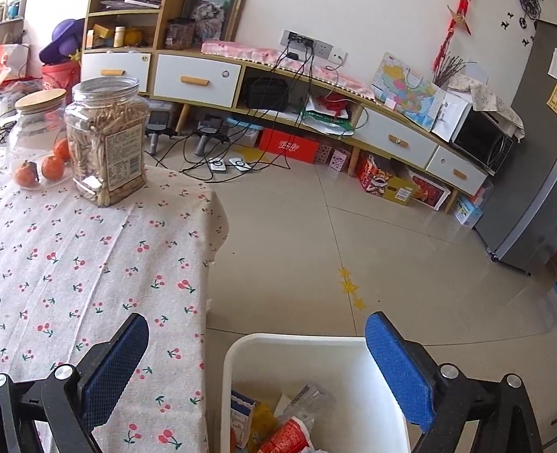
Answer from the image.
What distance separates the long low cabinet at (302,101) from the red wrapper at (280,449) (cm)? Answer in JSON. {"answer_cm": 126.5}
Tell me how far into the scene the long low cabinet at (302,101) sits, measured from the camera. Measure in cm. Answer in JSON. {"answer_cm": 116.4}
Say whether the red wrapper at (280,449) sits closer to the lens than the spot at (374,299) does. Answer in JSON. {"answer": true}
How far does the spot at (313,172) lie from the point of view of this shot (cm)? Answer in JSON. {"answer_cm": 124.7}
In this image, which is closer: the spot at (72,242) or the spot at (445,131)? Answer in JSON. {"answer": "spot at (72,242)"}
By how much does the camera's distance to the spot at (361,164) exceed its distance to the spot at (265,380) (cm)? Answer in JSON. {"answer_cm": 97.3}
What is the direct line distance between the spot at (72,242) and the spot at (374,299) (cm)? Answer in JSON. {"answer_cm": 76.3}
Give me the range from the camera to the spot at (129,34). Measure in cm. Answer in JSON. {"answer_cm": 87.5}
